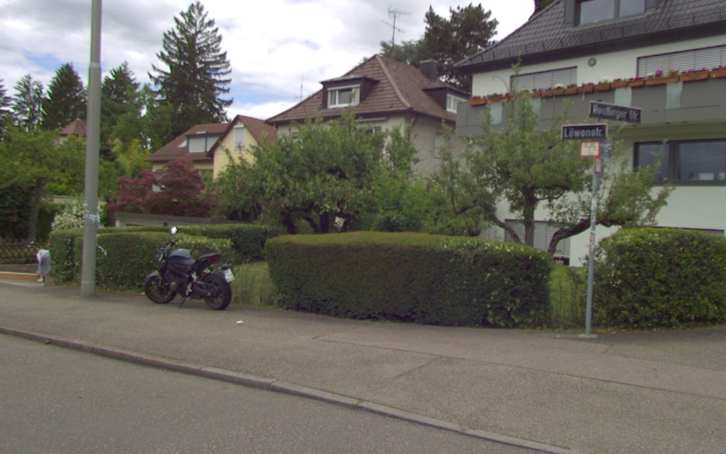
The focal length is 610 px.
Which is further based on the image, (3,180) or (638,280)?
(3,180)

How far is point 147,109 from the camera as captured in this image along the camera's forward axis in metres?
68.8

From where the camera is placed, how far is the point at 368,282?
9.17 m

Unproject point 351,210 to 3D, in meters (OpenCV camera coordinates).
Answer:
(-0.24, -0.35, 12.76)

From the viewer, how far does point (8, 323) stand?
30.3 ft

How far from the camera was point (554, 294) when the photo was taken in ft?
27.9

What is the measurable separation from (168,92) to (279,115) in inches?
1870

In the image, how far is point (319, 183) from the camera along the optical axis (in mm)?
12038

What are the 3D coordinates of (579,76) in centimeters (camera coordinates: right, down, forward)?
(770, -520, 2180)

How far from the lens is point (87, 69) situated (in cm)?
1201

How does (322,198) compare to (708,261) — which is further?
(322,198)

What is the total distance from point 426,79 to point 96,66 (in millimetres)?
29490

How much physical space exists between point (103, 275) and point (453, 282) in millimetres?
8578

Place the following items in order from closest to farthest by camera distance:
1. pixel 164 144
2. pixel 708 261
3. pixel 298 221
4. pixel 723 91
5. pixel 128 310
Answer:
1. pixel 708 261
2. pixel 128 310
3. pixel 298 221
4. pixel 723 91
5. pixel 164 144

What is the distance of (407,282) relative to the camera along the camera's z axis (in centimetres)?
882

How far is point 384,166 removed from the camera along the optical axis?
12.6 m

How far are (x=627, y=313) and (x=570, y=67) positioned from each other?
52.4 ft

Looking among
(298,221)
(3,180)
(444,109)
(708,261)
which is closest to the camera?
(708,261)

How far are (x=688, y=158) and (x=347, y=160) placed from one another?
55.7 feet

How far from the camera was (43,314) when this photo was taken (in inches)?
394

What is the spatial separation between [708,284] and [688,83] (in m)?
11.8

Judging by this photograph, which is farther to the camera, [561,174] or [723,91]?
[723,91]

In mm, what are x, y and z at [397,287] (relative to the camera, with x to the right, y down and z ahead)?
(490, 846, 8927)
